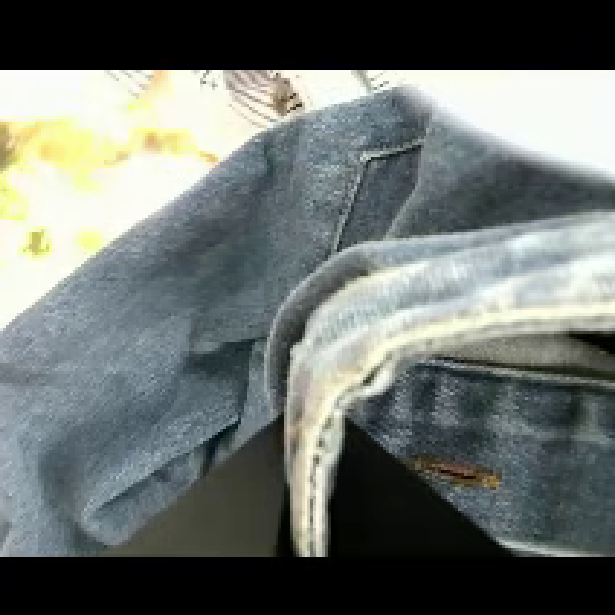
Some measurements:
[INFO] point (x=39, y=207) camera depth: 30.1 centimeters
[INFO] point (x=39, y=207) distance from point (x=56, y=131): 3.5 centimeters
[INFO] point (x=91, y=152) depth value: 31.1 centimeters
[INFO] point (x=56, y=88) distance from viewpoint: 31.1 centimeters
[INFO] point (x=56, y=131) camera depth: 30.8 centimeters
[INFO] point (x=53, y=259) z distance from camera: 29.7 centimeters
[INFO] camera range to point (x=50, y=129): 30.8 centimeters
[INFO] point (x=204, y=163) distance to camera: 32.4 centimeters
